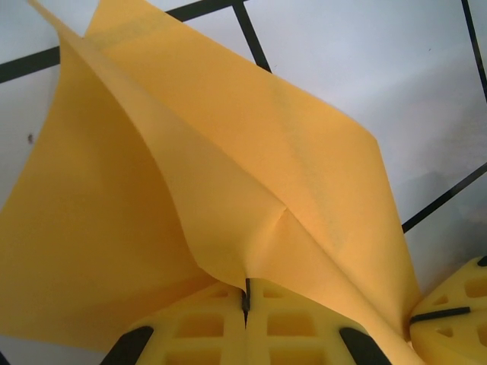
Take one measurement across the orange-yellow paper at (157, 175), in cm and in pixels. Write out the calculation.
True span ~ 12.0 cm
Edge pixels: (24, 169), (388, 188)
Span in the image = sqrt((388 - 24)**2 + (188 - 169)**2) = 364 px
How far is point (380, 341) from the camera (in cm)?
11.0
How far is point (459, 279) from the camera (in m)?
0.12
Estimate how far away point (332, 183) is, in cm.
10.8
